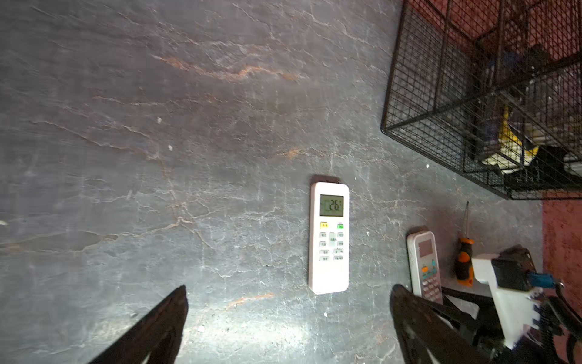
[request] If you stretched a string from the orange-handled screwdriver near column 463, row 261 straight to the surface at column 480, row 143, how long would it be in inches? A rough figure will do. Write numbers in words.
[reply] Nine inches.
[request] I'd like to know how much farther the surface at column 522, row 267 is than the surface at column 70, row 183 from where the camera is. Answer in inches. A rough figure will do. Write numbers in words.
[reply] Two inches.
[request] Distance of the orange-handled screwdriver near column 463, row 261 from the lens in inches? A rough figure will do. Write numbers in words.
[reply] Fifteen inches.
[request] From this vantage point, how far off is the surface at column 290, row 28 in inches? A rough figure will do. Write numbers in words.
[reply] Eleven inches.
[request] which of the surface at column 515, row 332 and the surface at column 480, row 143 does the camera see from farther away
[reply] The surface at column 480, row 143.
[request] Which is further off, the surface at column 346, row 297 or the surface at column 189, row 63?
[reply] The surface at column 346, row 297.
